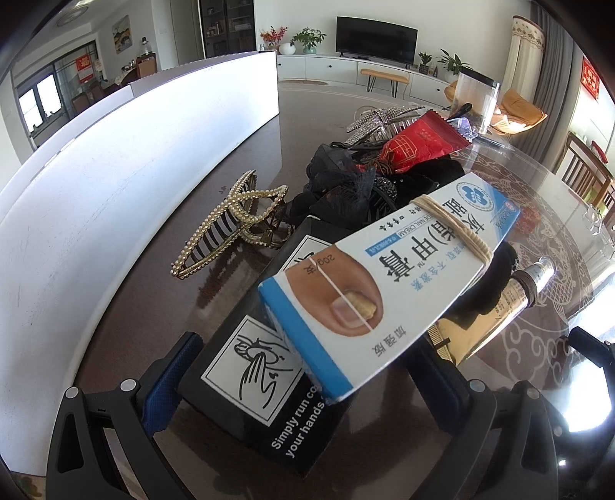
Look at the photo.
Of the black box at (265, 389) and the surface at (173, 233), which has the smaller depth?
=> Closer: the black box at (265, 389)
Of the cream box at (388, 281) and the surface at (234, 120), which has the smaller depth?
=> Closer: the cream box at (388, 281)
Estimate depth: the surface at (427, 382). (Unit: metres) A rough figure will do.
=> It's about 0.08 m away.
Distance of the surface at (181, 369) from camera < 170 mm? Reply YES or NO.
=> YES
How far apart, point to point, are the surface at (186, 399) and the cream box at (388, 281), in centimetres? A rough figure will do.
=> roughly 8 cm
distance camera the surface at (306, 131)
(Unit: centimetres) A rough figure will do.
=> 27 cm, roughly.
